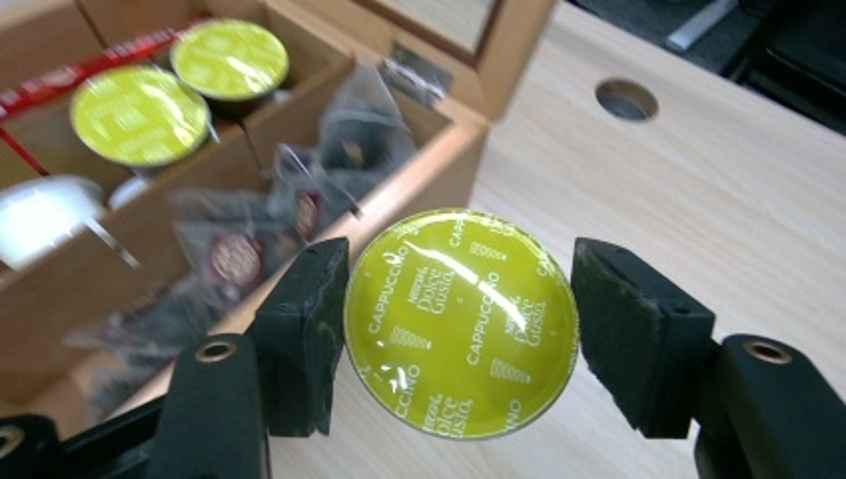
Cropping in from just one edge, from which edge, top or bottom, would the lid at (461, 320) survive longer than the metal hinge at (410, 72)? top
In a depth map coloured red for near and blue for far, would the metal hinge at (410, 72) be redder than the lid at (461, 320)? no
